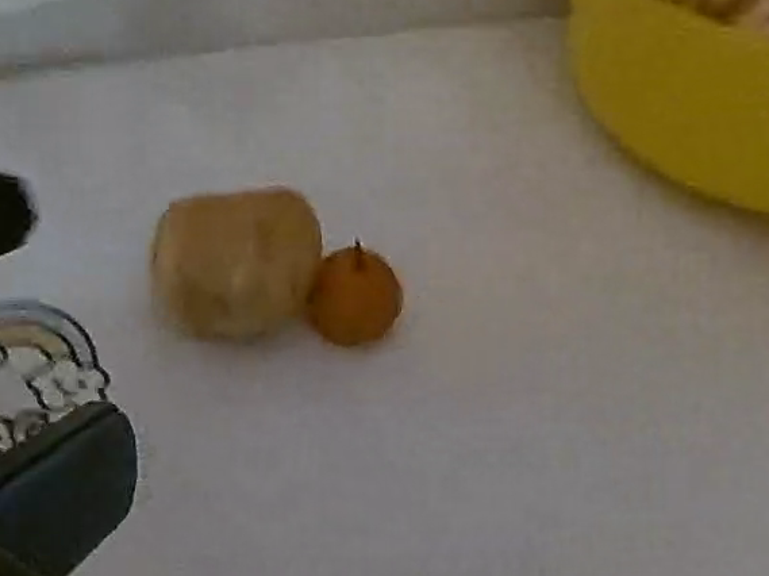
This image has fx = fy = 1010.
With x increasing toward the image's left edge, which of the small orange fruit at [356, 300] or the tan fruit at [235, 264] has the smaller x?
The small orange fruit.

From the camera's viewpoint, should the small orange fruit at [356, 300] be moved left or right to close the sideways gap to the tan fruit at [235, 264]?
Left.

